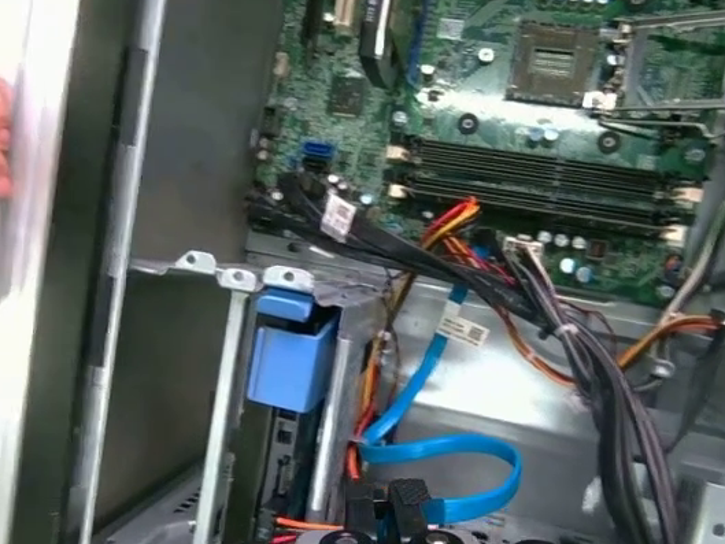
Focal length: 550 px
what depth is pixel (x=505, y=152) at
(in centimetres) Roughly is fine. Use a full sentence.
The camera sees pixel (x=505, y=152) at a depth of 30 cm.
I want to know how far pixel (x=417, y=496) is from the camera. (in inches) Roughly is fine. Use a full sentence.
In this image, the depth of pixel (x=417, y=496) is roughly 6 in.
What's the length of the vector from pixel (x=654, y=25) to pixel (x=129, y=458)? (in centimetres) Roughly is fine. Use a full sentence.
As the crow flies, pixel (x=654, y=25) to pixel (x=129, y=458) is 33 cm.
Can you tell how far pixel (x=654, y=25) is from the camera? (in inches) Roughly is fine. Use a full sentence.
The estimated depth of pixel (x=654, y=25) from the camera is 11 in.
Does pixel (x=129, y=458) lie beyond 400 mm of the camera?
no
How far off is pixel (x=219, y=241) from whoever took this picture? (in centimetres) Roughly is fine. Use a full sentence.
Relative to the camera, pixel (x=219, y=241) sits at a depth of 29 cm.
